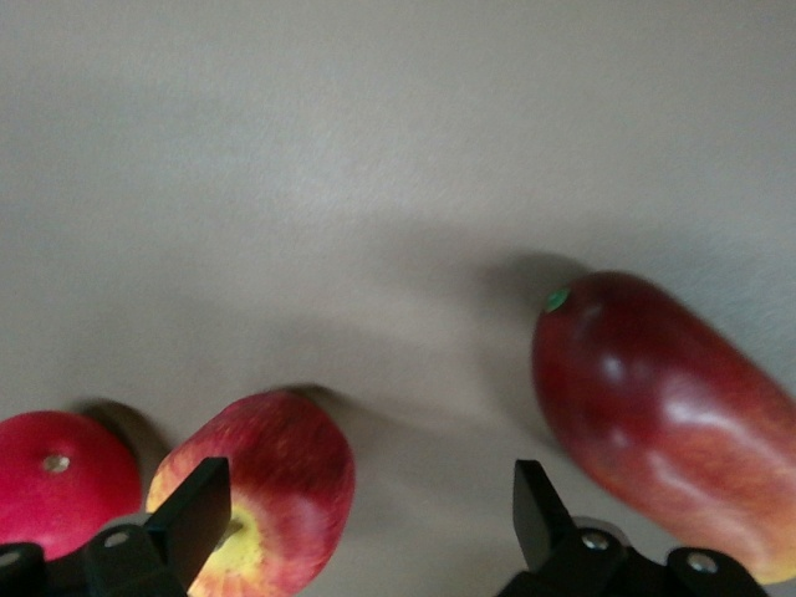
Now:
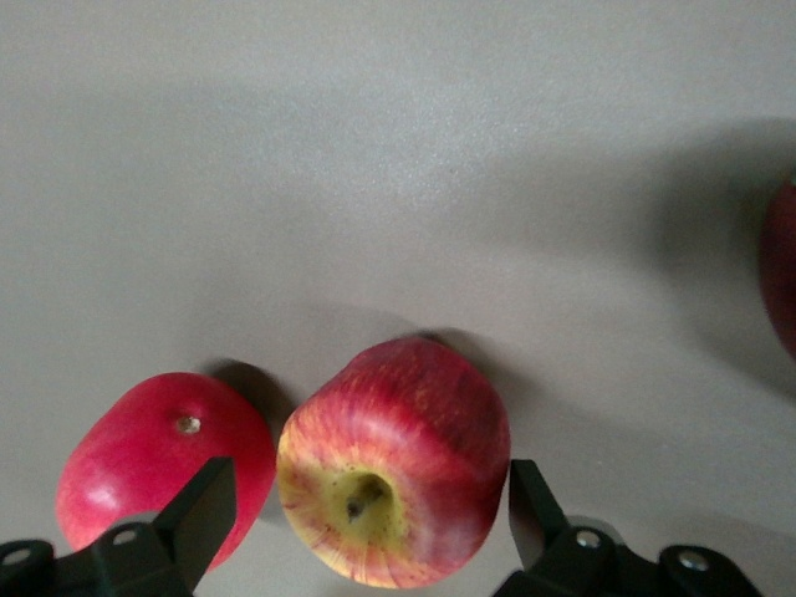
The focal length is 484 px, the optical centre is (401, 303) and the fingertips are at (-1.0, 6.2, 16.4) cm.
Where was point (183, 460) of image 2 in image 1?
[47, 498]
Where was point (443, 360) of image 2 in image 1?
[304, 413]
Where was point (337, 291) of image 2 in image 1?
[217, 344]
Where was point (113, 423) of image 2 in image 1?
out of view
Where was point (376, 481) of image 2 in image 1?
[238, 516]
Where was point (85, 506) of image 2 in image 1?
out of view
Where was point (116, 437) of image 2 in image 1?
out of view
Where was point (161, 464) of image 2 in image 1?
[23, 502]
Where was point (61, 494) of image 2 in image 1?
out of view
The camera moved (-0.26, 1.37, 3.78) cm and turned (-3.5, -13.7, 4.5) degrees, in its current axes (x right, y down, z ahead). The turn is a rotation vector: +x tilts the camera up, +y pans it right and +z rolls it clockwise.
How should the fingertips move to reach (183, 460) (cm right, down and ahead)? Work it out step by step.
Same point in image 1: (47, 498)
Lens distortion: small
With the camera's turn undone = (47, 498) rotated by (3.5, 13.7, -4.5) degrees = (218, 462)
Shift in x = 218 - 183 = 35 px
Pixels from centre = 218 - 401 = -183 px
Depth = (focal length * move right - pixels from centre * move ahead) / shift = (484 * (-0.26) - (-183) * 3.78) / 35 = (-125.84 - (-691.74)) / 35 = 565.9 / 35 = 16.2 cm
Right of the camera = (x - centre x) * depth / focal length = (183 - 401) * 16.2 / 484 = -7.3 cm
Down from the camera = (y - centre y) * depth / focal length = (460 - 303) * 16.2 / 484 = 5.3 cm
From the fingertips = (right, down, depth) - fingertips = (-7.3, 5.3, 16.2) - (-1.0, 6.2, 16.4) = (-6.3, -0.9, -0.2) cm
Between the fingers? no
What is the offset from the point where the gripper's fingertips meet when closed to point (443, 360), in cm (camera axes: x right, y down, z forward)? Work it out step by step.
Same point in image 1: (304, 413)
Lens distortion: small
With the camera's turn undone = (304, 413) rotated by (3.5, 13.7, -4.5) degrees = (429, 383)
Shift in y = 383 - 360 = 23 px
Pixels from centre = 383 - 303 = 80 px
Depth = (focal length * move down - pixels from centre * move ahead) / shift = (484 * 1.37 - 80 * 3.78) / 23 = (663.08 - 302.4) / 23 = 360.68 / 23 = 15.7 cm
Right of the camera = (x - centre x) * depth / focal length = (443 - 401) * 15.7 / 484 = 1.4 cm
Down from the camera = (y - centre y) * depth / focal length = (360 - 303) * 15.7 / 484 = 1.8 cm
From the fingertips = (right, down, depth) - fingertips = (1.4, 1.8, 15.7) - (-1.0, 6.2, 16.4) = (2.4, -4.4, -0.7) cm
Between the fingers? no
